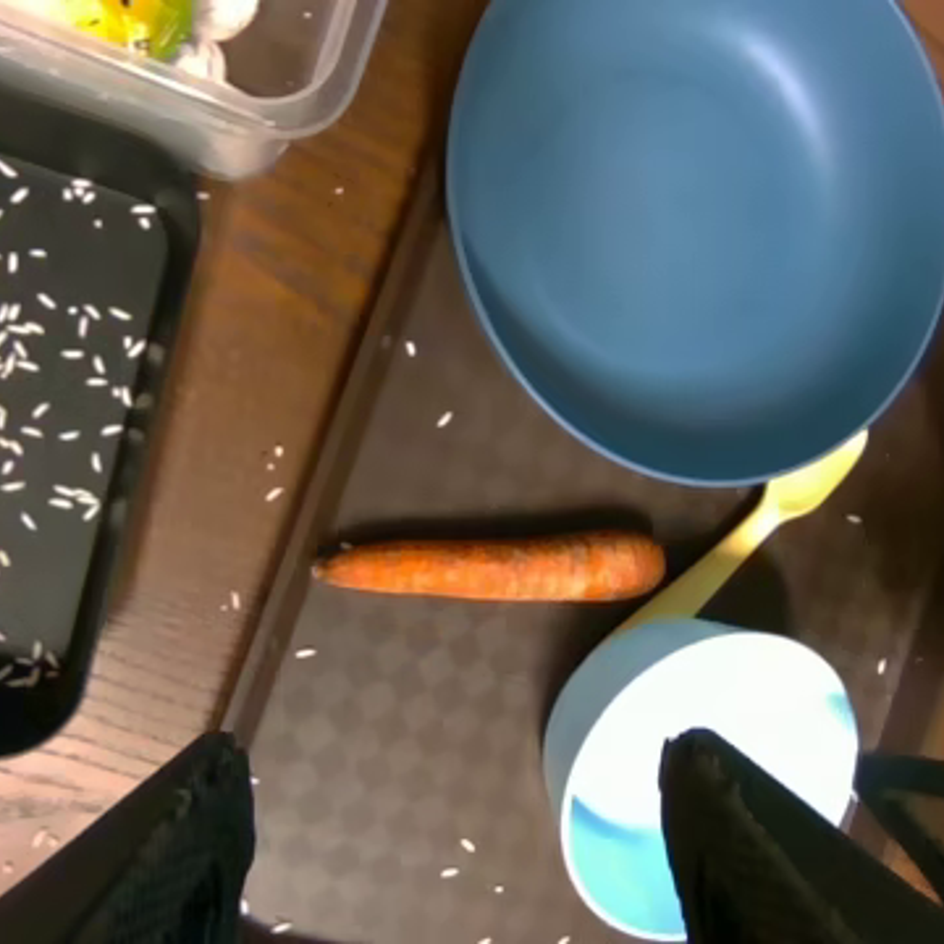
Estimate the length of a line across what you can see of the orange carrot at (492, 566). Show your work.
Physical size ≈ 13.0 cm
Endpoints: (315, 566), (662, 566)
Apparent size = 662 - 315 = 347 px
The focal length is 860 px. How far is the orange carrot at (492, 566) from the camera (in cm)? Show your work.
Distance = focal length · physical size / apparent size = 860 · 13.0 / 347 = 32.2 cm
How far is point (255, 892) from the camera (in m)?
0.307
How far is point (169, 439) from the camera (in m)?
0.290
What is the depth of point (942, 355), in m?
0.384
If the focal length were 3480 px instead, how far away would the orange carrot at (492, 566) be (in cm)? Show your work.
Distance = focal length · physical size / apparent size = 3480 · 13.0 / 347 = 130.4 cm
